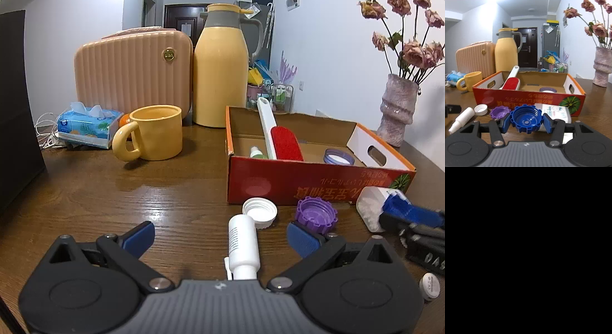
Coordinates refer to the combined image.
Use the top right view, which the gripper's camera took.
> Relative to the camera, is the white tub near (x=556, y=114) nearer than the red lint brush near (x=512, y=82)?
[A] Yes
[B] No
[A]
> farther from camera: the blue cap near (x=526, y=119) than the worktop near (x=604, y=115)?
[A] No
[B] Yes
[A]
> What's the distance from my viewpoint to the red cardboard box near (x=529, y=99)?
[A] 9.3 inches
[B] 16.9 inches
[A]
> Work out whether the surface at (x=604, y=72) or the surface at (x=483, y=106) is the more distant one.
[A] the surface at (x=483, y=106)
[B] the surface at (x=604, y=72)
[B]
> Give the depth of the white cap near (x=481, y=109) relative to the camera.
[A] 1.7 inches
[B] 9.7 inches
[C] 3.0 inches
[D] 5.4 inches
[B]
